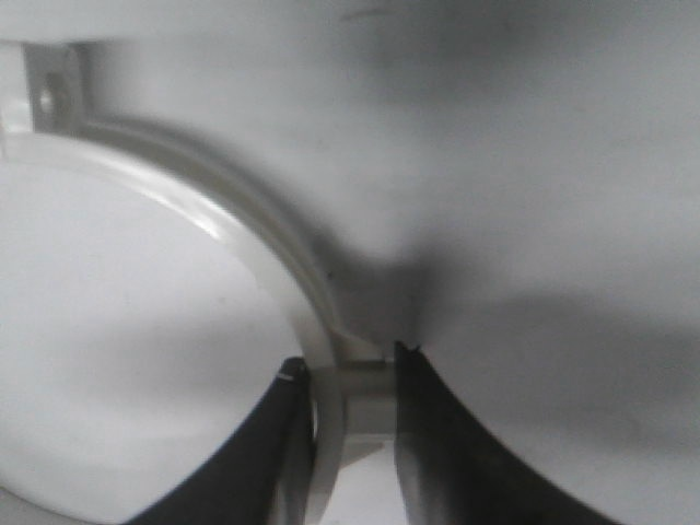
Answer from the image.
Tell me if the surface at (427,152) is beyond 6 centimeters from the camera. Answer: Yes
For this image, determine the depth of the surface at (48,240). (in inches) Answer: Around 5.0 inches
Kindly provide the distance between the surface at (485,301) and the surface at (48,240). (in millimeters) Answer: Around 104 millimeters
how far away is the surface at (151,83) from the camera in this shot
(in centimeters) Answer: Around 11.6 centimeters
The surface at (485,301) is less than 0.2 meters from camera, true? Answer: Yes
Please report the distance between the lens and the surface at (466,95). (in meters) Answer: Around 0.115 meters
